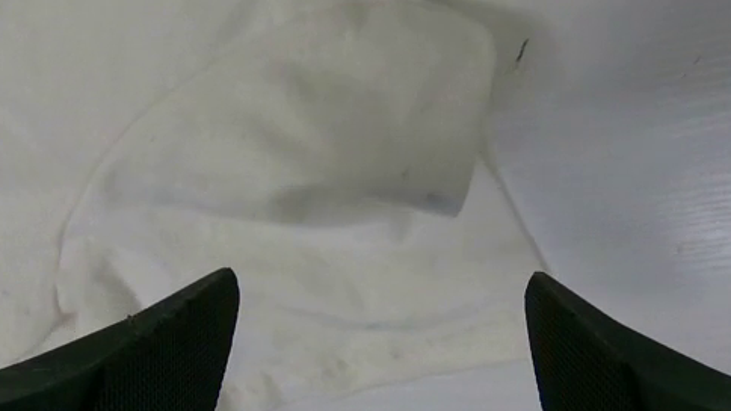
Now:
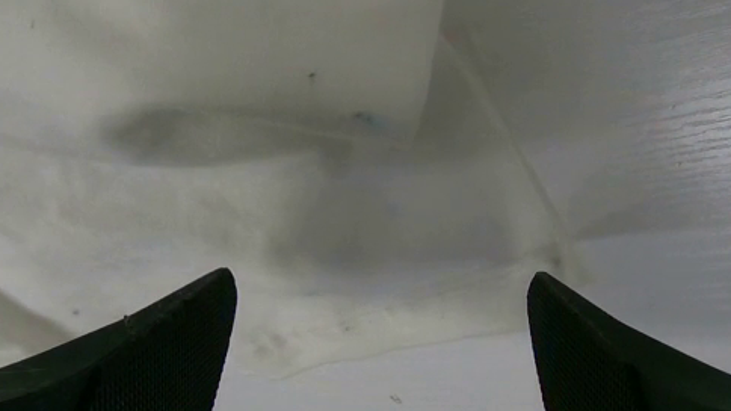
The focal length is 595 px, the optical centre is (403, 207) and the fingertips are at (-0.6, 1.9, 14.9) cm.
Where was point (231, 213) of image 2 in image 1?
[321, 263]
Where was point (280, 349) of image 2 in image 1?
[342, 373]
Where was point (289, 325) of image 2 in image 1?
[351, 353]
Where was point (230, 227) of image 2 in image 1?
[319, 273]
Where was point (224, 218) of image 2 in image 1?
[316, 266]
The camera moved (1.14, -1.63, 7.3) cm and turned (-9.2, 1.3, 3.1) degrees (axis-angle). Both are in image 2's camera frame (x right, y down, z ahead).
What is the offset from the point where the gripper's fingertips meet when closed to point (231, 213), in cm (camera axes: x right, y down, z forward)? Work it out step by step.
In image 1: (321, 263)
Lens distortion: small
Corrected for the turn = (321, 263) rotated by (9.2, -1.3, -3.1) degrees = (308, 172)
Disparity in x = 308 - 231 = 77 px
Pixels from centre = 308 - 403 = -95 px
Depth = (focal length * move right - pixels from centre * move ahead) / disparity = (595 * 1.14 - (-95) * 7.3) / 77 = (678.3 - (-693.5)) / 77 = 1371.8 / 77 = 17.8 cm
Right of the camera = (x - centre x) * depth / focal length = (231 - 403) * 17.8 / 595 = -5.1 cm
Down from the camera = (y - centre y) * depth / focal length = (213 - 207) * 17.8 / 595 = 0.2 cm
Offset = (right, down, depth) - fingertips = (-5.1, 0.2, 17.8) - (-0.6, 1.9, 14.9) = (-4.5, -1.7, 2.9) cm
Would closing now pinch that exact spot? no
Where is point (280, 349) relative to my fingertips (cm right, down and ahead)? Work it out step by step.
In image 1: (342, 373)
Lens distortion: small
Corrected for the turn = (342, 373) rotated by (9.2, -1.3, -3.1) degrees = (337, 277)
Disparity in y = 277 - 349 = -72 px
Pixels from centre = 277 - 207 = 70 px
Depth = (focal length * move down - pixels from centre * move ahead) / disparity = (595 * (-1.63) - 70 * 7.3) / (-72) = (-969.85 - 511) / (-72) = -1480.85 / (-72) = 20.6 cm
Right of the camera = (x - centre x) * depth / focal length = (280 - 403) * 20.6 / 595 = -4.3 cm
Down from the camera = (y - centre y) * depth / focal length = (349 - 207) * 20.6 / 595 = 4.9 cm
Offset = (right, down, depth) - fingertips = (-4.3, 4.9, 20.6) - (-0.6, 1.9, 14.9) = (-3.7, 3.0, 5.7) cm
Would closing now pinch that exact spot? no
